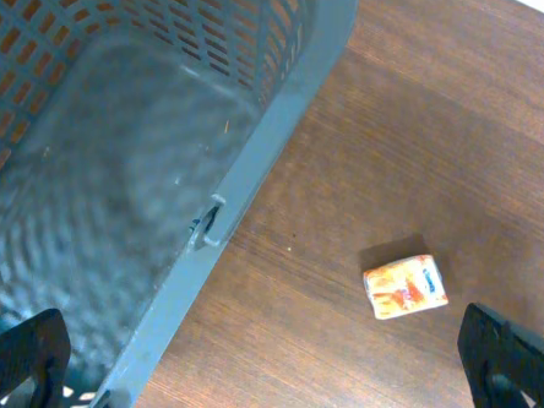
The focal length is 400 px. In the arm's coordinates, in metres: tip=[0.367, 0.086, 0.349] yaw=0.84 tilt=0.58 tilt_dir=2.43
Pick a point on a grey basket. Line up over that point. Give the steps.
Grey basket: at (96, 91)
Going straight down, the gripper lands at: (271, 258)
Error right in the picture ~ -0.201 m
Error up in the picture ~ 0.187 m
Picture right, in the arm's axes = (cos(yaw), sin(yaw)) = (cos(0.84), sin(0.84)) = (0.667, 0.745)
Picture up, in the arm's axes = (-sin(yaw), cos(yaw)) = (-0.745, 0.667)
Move = error right * picture right + error up * picture up = -0.201 * (0.667, 0.745) + 0.187 * (-0.745, 0.667) = (-0.273, -0.025) m
New position = tip + move = (0.367, 0.086) + (-0.273, -0.025) = (0.094, 0.061) m
Distance to move = sqrt((-0.273)**2 + (-0.025)**2) = 0.274 m
Lined up already (within 0.02 m)? 0.274 >= 0.02, so no
